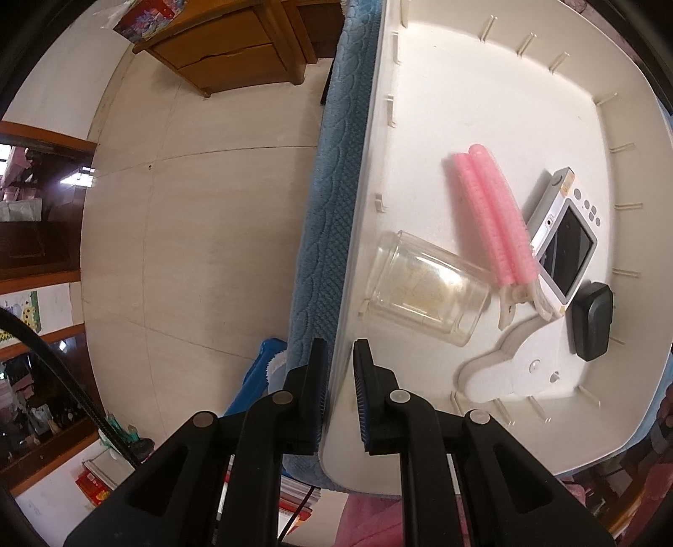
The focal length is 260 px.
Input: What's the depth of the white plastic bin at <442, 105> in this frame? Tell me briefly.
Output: Looks like 13.9 centimetres.
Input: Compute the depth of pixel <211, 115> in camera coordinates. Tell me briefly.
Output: Approximately 84.4 centimetres.
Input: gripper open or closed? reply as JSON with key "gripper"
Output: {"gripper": "open"}
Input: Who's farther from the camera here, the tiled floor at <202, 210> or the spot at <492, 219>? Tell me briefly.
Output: Probably the tiled floor.
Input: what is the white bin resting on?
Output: The white bin is resting on a blue knitted-looking cloth.
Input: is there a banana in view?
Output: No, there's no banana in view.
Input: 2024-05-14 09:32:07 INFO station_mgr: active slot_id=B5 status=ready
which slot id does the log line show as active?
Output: The active slot id is B5.
